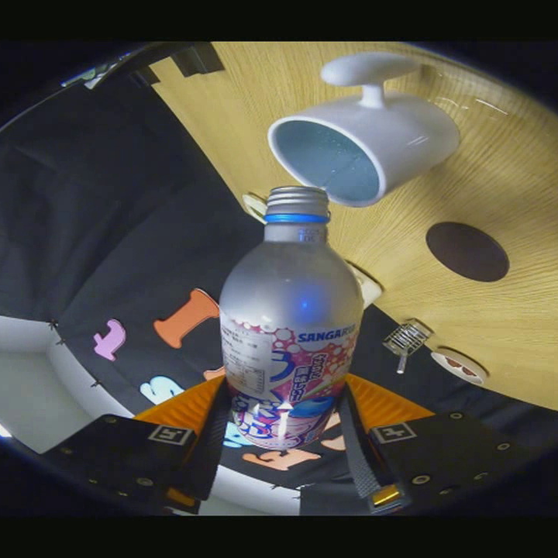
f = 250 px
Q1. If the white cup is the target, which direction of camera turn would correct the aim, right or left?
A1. right

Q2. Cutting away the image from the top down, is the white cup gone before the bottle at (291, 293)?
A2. yes

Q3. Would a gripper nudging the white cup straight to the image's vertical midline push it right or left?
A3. left

